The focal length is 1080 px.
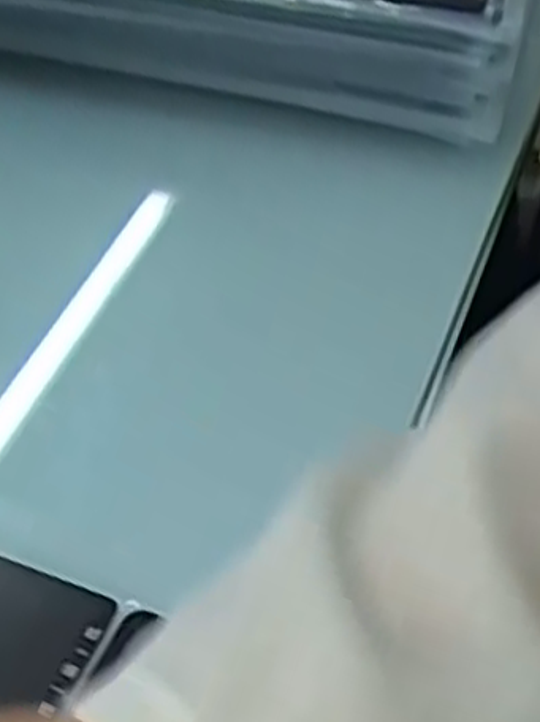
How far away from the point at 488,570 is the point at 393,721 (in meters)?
0.041

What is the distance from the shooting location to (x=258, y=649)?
0.201m

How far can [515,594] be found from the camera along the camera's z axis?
0.212 m

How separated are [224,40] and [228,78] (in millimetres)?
16

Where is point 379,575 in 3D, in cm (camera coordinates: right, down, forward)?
(2.2, 4.3, 21.3)

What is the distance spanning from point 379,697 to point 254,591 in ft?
0.118

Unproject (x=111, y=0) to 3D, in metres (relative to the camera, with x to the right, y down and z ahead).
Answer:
(-0.060, -0.138, 0.429)

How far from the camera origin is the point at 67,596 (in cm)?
28.6

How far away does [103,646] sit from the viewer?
277 millimetres

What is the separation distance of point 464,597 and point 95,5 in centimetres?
30.7

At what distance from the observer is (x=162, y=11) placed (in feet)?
1.392

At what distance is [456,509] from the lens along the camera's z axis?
0.223 metres

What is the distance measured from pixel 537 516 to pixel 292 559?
0.174 feet

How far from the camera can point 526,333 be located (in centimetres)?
26.5

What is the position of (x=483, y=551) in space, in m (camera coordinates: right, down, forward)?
(0.044, 0.039, 0.217)

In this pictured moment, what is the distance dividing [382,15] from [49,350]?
0.350m

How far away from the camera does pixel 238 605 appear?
0.212 metres

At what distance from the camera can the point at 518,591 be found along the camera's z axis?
21.3 cm
